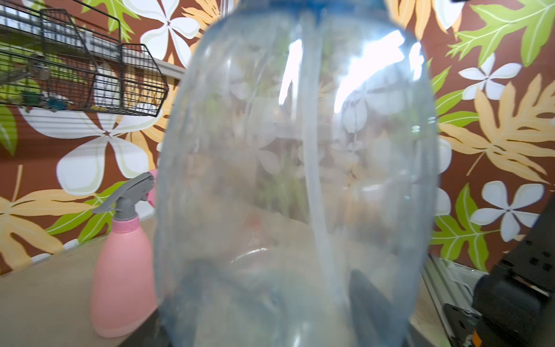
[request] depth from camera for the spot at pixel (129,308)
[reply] 26.6 cm.
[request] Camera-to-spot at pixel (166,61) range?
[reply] 51.6 cm.
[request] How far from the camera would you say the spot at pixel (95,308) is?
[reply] 25.7 cm.
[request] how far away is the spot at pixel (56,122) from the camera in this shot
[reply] 37.3 cm.
